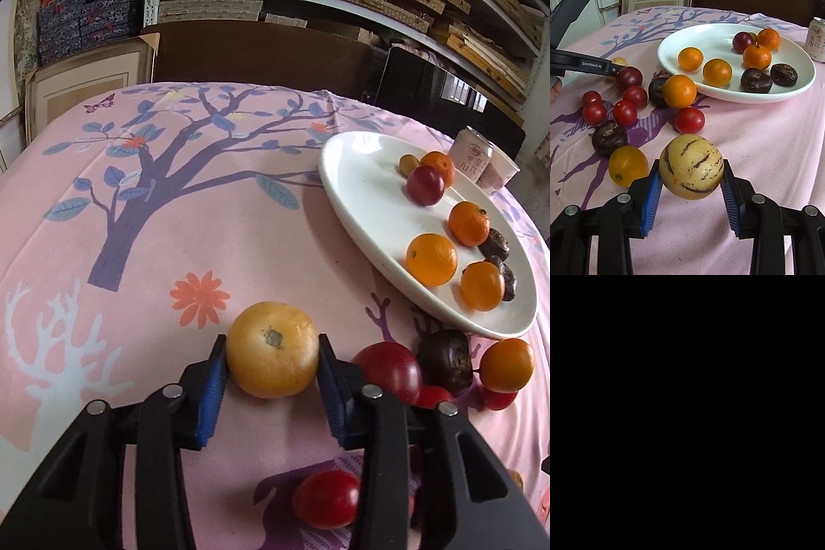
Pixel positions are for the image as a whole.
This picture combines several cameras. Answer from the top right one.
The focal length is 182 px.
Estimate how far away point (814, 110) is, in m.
0.210
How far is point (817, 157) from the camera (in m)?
0.162
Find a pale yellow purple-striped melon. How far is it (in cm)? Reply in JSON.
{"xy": [691, 171], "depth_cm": 9.5}
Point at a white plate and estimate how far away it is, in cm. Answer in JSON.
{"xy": [715, 41], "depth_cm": 34.2}
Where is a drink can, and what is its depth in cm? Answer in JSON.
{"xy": [819, 38], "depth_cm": 27.5}
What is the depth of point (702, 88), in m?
0.194
